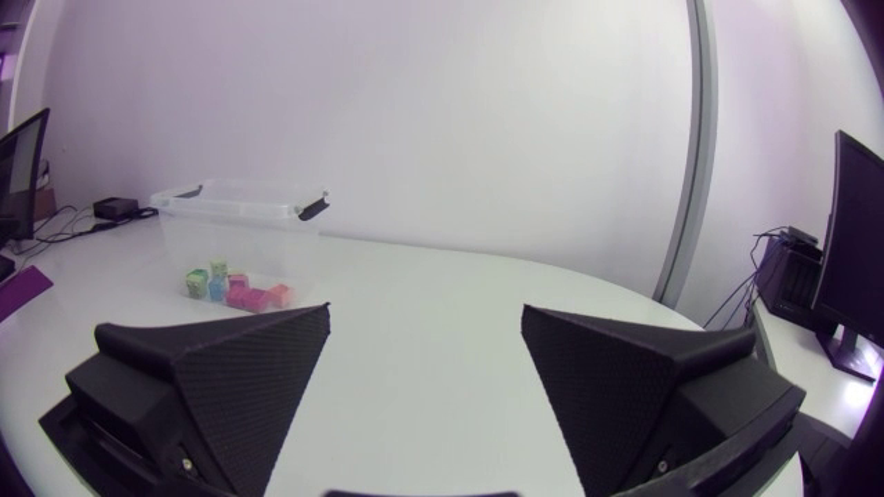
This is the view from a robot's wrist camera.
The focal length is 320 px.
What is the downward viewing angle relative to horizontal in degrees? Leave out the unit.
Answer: 20
